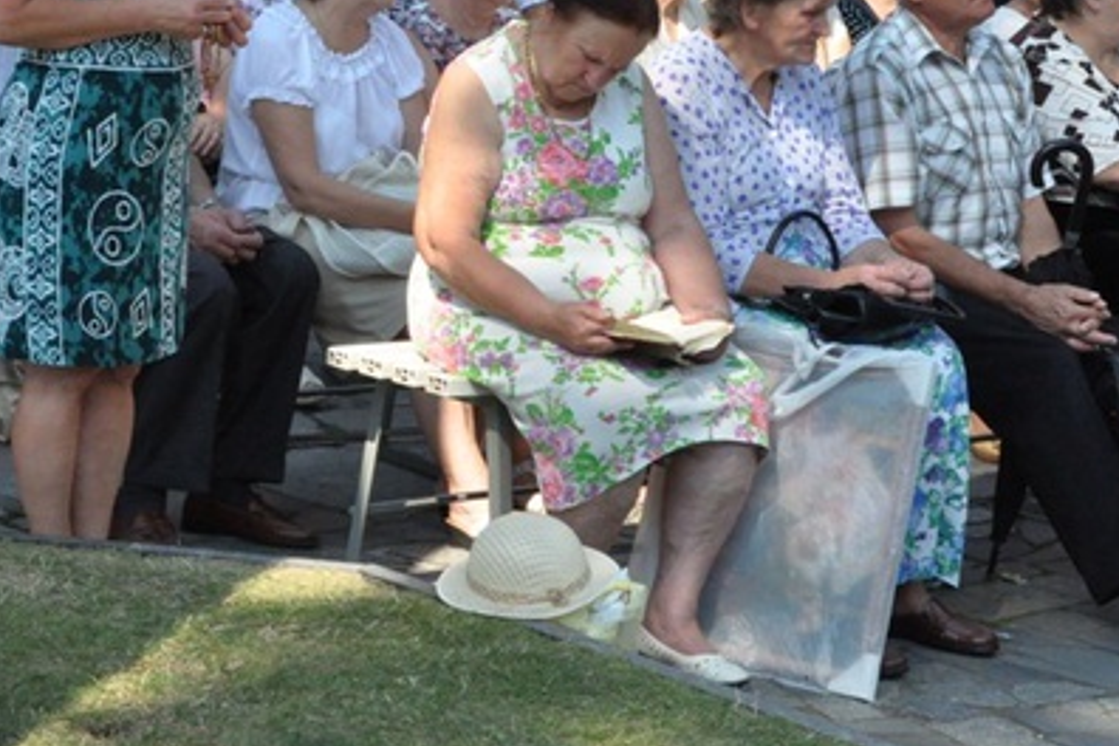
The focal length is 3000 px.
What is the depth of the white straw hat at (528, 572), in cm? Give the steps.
Edges: (439, 576), (621, 576)
Actual span ≈ 36.7 cm
Apparent span = 621 − 439 = 182 px
Depth = focal length × actual span / apparent span = 3000 × 36.7 / 182 = 604.9 cm
